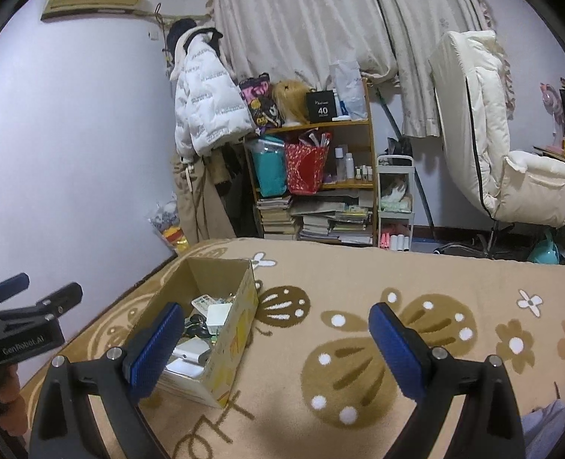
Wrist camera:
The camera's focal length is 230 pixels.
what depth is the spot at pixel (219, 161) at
roughly 126.0 centimetres
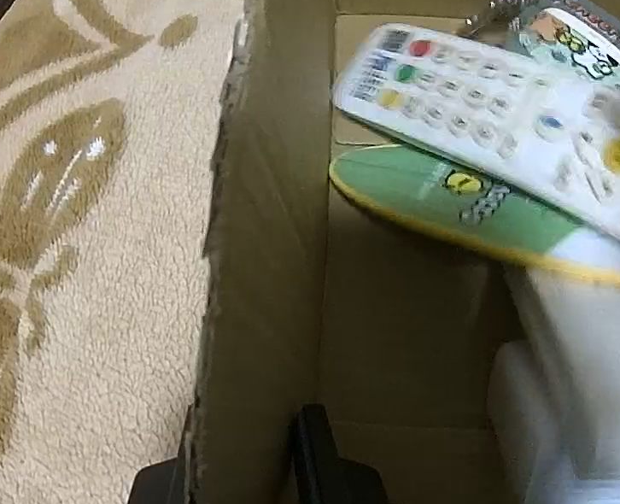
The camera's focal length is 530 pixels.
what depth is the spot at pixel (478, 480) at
roughly 14.3 centimetres
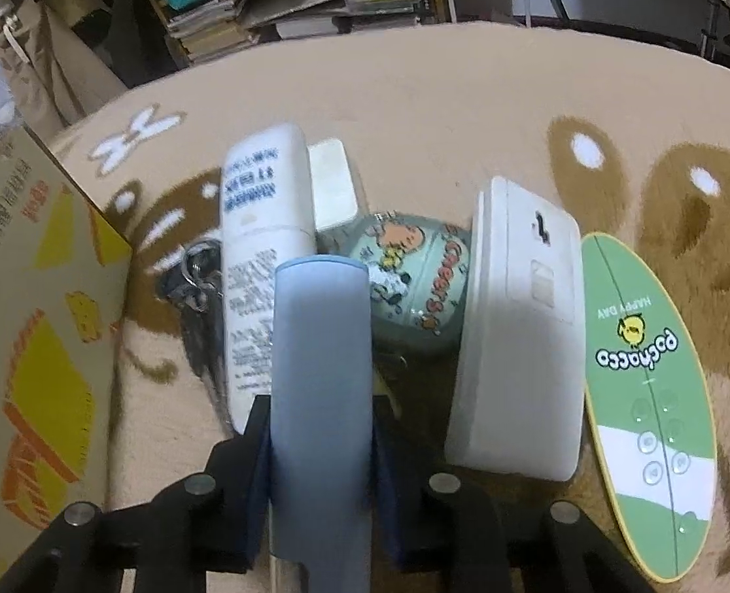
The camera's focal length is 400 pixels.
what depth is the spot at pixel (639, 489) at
roughly 10.4 centimetres
